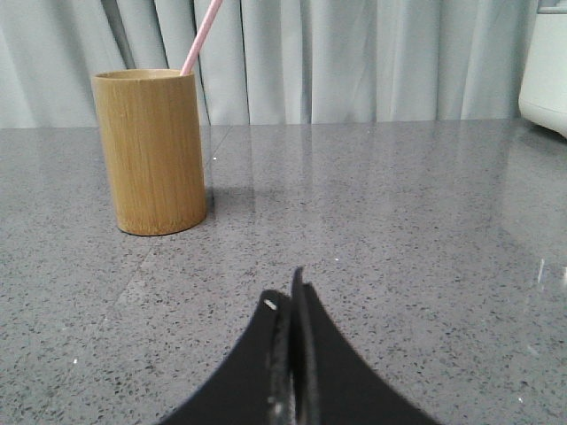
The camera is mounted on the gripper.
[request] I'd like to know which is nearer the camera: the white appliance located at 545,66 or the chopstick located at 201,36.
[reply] chopstick
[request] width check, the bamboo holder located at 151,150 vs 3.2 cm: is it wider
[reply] Yep.
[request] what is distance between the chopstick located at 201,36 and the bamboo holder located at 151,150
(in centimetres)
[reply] 10.7
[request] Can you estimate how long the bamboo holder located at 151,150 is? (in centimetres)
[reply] 14.9
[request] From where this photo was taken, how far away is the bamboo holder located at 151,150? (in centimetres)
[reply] 34.5
